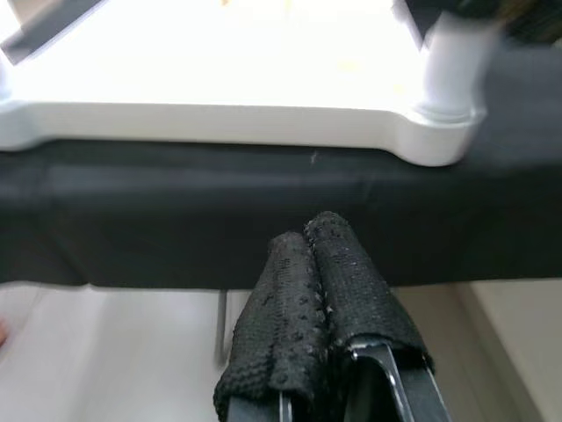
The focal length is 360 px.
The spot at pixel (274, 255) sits 8 centimeters from the camera.
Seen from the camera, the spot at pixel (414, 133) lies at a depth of 25 centimeters.
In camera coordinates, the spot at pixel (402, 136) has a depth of 26 centimeters.
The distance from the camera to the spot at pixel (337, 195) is 26 centimeters.
